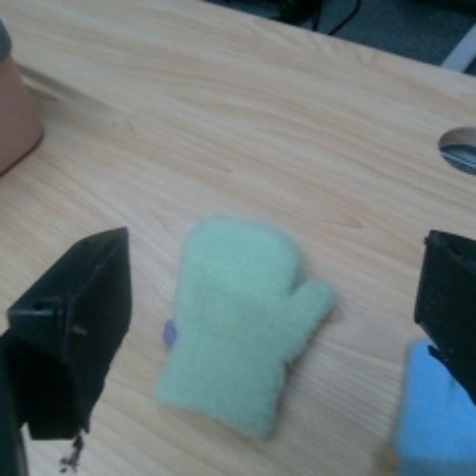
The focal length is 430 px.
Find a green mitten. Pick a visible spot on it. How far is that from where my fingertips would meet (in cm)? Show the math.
Where the fingertips would meet: at (265, 262), depth: about 11.2 cm
Green mitten: at (250, 308), depth: about 22.4 cm
Forward = object depth - fingertip depth = 22.4 - 11.2 = 11.2 cm
Right of the fingertips: about 0.1 cm
Down from the fingertips: about 3.0 cm
Straight-line distance = sqrt(forward^2 + right^2 + down^2) = sqrt(11.2^2 + 0.1^2 + 3.0^2) = 11.6 cm
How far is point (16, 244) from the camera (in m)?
0.284
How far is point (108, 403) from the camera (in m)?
0.221
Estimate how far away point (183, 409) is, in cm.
21.7
